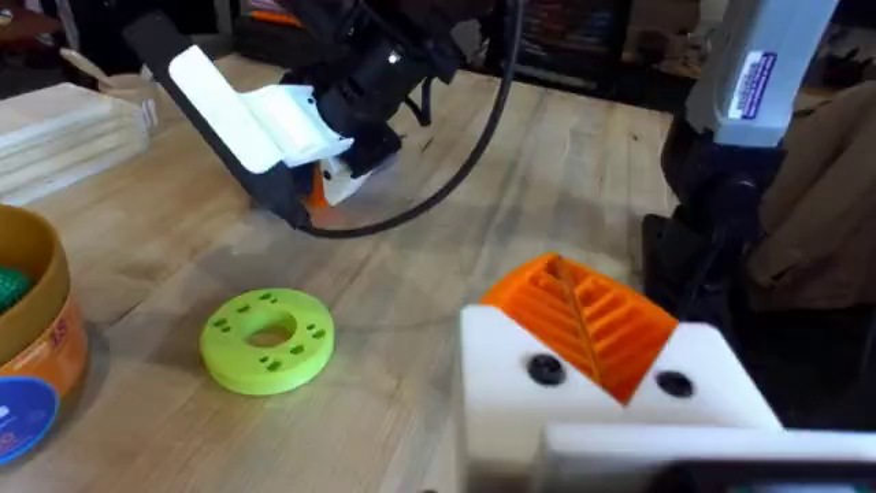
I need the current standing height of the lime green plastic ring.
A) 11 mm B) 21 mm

B

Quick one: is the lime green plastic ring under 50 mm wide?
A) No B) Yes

A

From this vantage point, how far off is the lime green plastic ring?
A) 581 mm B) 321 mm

B

